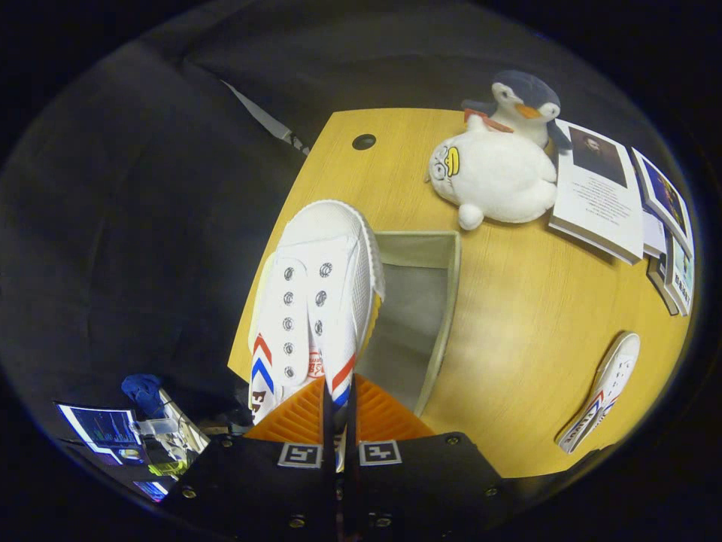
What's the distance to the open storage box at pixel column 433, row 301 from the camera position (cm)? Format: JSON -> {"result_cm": 34}
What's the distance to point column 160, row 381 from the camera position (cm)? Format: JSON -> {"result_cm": 58}
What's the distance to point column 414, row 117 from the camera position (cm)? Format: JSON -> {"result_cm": 44}
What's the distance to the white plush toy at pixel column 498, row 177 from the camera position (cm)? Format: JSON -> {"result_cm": 26}
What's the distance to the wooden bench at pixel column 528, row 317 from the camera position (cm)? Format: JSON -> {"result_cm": 29}
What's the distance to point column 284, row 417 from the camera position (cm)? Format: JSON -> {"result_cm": 9}
